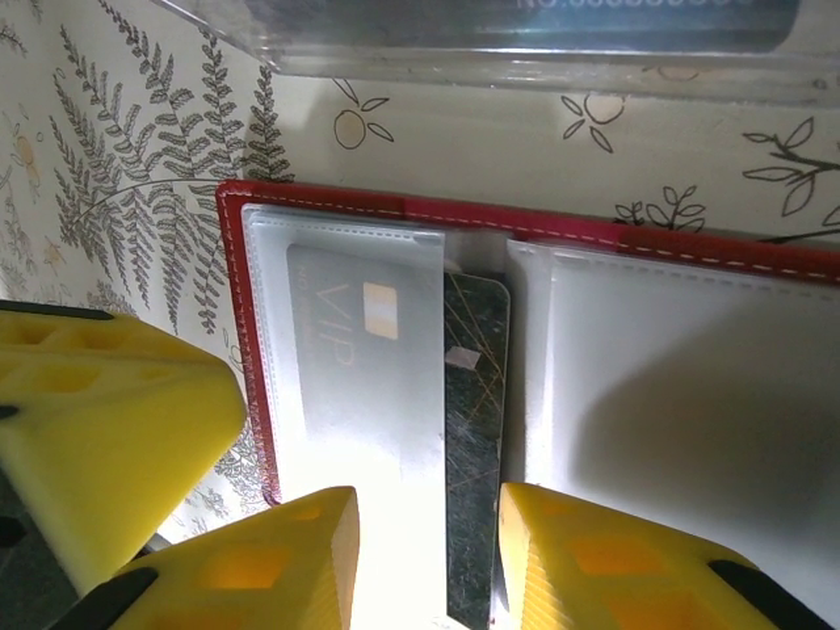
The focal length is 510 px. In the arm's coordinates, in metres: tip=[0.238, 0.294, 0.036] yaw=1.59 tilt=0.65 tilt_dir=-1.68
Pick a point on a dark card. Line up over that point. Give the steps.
Dark card: at (477, 433)
Going straight down, the gripper lands at: (480, 461)
Gap right in the image ≈ -0.001 m
Gap up in the image ≈ 0.006 m
Image right, in the arm's axes = (cos(yaw), sin(yaw)) = (cos(1.59), sin(1.59)) = (-0.019, 1.000)
Image up, in the arm's axes = (-sin(yaw), cos(yaw)) = (-1.000, -0.019)
Move = gap right × image right + gap up × image up = -0.001 × (-0.019, 1.000) + 0.006 × (-1.000, -0.019) = (-0.006, -0.001) m
New position = tip + move = (0.238, 0.294) + (-0.006, -0.001) = (0.232, 0.293) m
Distance to move = √((-0.006)² + (-0.001)²) = 0.006 m
Lined up before the move (within 0.02 m)? 0.006 < 0.02, so yes
